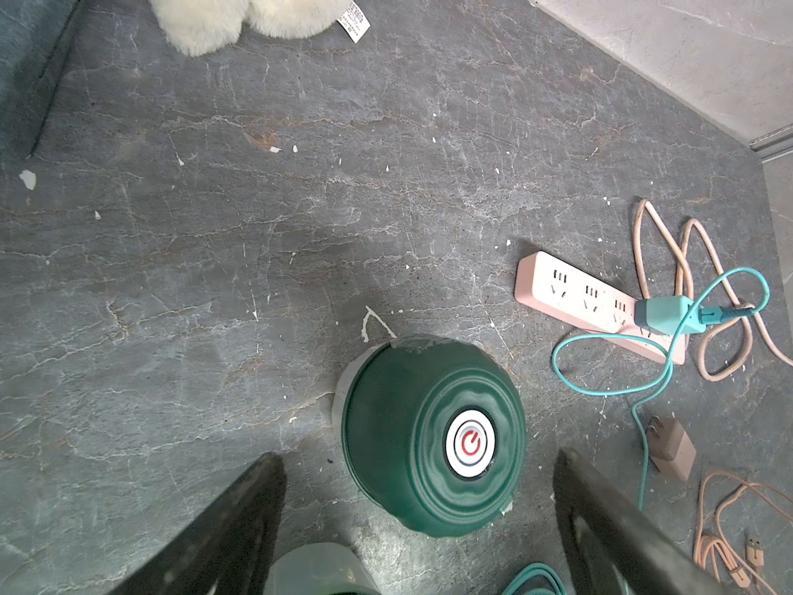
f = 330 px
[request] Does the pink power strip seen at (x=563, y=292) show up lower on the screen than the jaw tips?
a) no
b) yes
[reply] a) no
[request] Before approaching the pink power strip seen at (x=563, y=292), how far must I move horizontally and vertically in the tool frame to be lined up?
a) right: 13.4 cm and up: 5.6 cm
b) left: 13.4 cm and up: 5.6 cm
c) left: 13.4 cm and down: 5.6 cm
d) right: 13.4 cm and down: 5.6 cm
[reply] d) right: 13.4 cm and down: 5.6 cm
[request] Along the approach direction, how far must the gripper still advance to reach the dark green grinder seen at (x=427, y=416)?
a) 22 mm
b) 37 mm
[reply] b) 37 mm
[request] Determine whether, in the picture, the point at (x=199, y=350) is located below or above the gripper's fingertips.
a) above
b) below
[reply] a) above
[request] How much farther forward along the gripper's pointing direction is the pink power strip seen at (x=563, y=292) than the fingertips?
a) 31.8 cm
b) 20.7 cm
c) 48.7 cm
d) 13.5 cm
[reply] b) 20.7 cm
